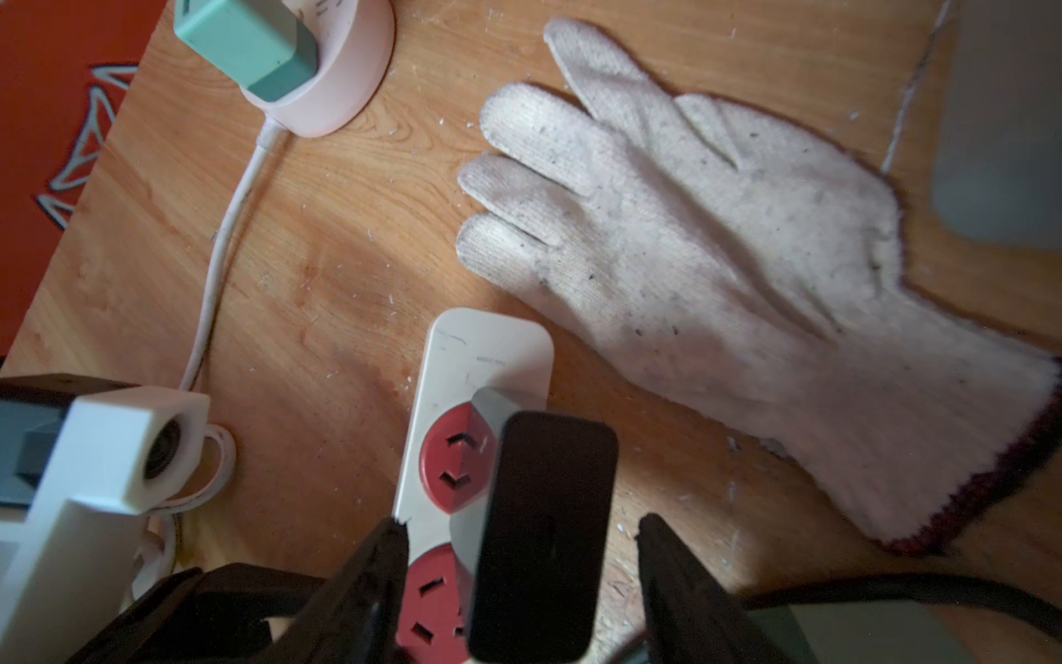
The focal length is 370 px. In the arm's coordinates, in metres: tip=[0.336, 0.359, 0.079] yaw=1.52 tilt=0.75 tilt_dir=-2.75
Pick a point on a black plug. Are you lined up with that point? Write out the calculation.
Black plug: pixel (541, 535)
Spot straight below the gripper: (522, 536)
Error right in the picture: about 0.012 m
Error up in the picture: about 0.007 m
Picture right, in the arm's axes = (cos(yaw), sin(yaw)) = (cos(1.52), sin(1.52)) = (0.051, 0.999)
Picture up, in the arm's axes = (-sin(yaw), cos(yaw)) = (-0.999, 0.051)
Move = error right * picture right + error up * picture up = 0.012 * (0.051, 0.999) + 0.007 * (-0.999, 0.051) = (-0.006, 0.012) m
New position = tip + move = (0.336, 0.359) + (-0.006, 0.012) = (0.330, 0.371) m
Distance to move = sqrt((-0.006)^2 + 0.012^2) = 0.013 m
Lined up (within 0.02 m)? 0.013 < 0.02, so yes
